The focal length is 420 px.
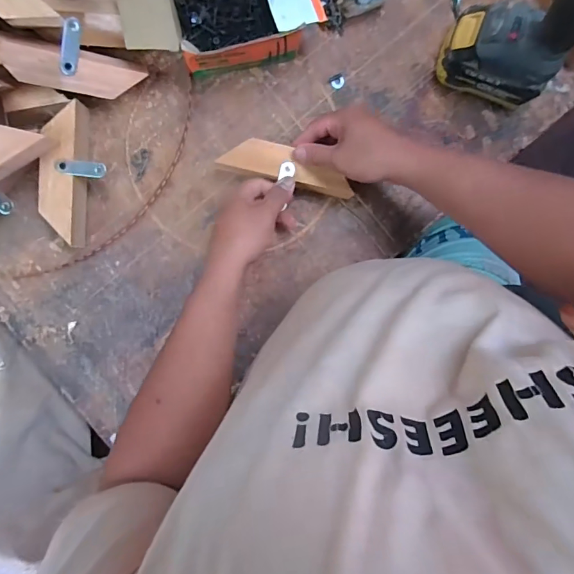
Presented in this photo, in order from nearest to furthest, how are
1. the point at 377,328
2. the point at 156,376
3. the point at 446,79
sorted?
1. the point at 377,328
2. the point at 156,376
3. the point at 446,79

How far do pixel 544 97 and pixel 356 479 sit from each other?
0.538 meters

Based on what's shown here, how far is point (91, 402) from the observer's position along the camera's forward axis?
1.659ft

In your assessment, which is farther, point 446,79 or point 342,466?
point 446,79

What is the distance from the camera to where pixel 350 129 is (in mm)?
405

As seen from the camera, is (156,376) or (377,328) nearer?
(377,328)

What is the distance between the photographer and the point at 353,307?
1.003 feet

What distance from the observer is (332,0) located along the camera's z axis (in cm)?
46.9

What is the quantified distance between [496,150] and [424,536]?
0.487 metres

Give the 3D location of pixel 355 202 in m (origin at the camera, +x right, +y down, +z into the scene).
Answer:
(0.083, -0.105, 0.511)

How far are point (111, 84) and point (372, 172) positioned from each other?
29.7cm

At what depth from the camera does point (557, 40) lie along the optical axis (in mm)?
406

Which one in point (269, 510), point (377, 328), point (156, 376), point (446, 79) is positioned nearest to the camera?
point (269, 510)

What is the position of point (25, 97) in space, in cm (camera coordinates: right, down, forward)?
(-28.2, -20.6, 43.2)

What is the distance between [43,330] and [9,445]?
0.409 feet

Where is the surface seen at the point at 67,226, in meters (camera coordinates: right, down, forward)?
(-0.240, -0.068, 0.449)

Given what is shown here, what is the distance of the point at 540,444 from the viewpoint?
178 mm

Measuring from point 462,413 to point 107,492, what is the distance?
0.280 m

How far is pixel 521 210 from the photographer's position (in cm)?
34.2

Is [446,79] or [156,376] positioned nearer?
[156,376]

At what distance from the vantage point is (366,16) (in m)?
0.493

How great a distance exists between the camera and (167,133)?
1.597 ft

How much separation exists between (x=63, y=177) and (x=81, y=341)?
190 mm
